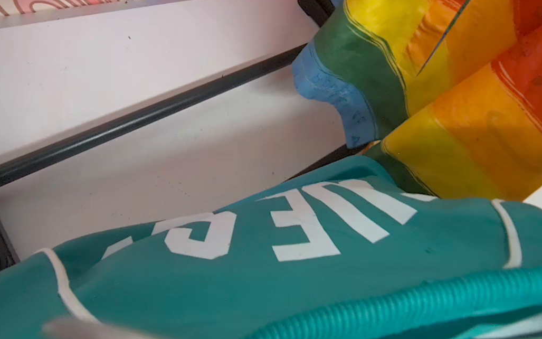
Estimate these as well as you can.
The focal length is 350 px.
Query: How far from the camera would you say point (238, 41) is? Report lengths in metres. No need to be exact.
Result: Around 0.55 m.
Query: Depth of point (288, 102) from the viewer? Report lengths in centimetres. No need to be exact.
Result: Around 52 cm.
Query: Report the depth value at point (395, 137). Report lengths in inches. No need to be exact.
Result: Around 14 in.
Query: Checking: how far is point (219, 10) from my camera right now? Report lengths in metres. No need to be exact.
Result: Around 0.57 m.
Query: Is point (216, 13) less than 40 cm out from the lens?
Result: No.
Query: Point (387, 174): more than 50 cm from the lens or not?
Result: No.
